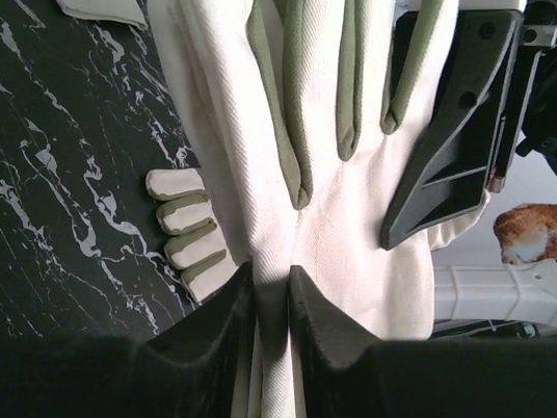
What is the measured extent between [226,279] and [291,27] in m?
0.36

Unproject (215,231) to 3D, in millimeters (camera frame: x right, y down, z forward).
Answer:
(-71, 25, 460)

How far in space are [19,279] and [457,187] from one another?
0.934 feet

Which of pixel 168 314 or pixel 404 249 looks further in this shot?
pixel 168 314

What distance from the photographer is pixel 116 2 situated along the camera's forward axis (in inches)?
18.66

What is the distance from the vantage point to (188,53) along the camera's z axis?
114 millimetres

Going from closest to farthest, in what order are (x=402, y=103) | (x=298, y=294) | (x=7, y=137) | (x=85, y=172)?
(x=298, y=294), (x=402, y=103), (x=7, y=137), (x=85, y=172)

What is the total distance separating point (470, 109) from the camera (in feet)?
0.64

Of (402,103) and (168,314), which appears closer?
(402,103)

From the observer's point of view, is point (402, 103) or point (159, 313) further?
point (159, 313)

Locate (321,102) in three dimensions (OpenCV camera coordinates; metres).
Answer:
(0.014, -0.035, 0.137)

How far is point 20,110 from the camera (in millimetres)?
320

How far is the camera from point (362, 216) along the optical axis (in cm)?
17.7

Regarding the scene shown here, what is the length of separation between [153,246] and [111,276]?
0.195ft

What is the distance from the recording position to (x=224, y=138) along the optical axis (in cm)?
11.4

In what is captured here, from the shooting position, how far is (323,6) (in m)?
0.12

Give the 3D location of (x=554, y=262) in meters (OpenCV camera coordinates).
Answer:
(0.309, 0.060, 0.453)

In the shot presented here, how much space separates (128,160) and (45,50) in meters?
0.12

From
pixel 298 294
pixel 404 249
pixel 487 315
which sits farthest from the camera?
pixel 487 315

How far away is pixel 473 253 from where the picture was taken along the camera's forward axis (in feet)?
2.44

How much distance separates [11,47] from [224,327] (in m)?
0.36

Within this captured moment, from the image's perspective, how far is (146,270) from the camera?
1.209ft

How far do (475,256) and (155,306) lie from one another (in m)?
0.60
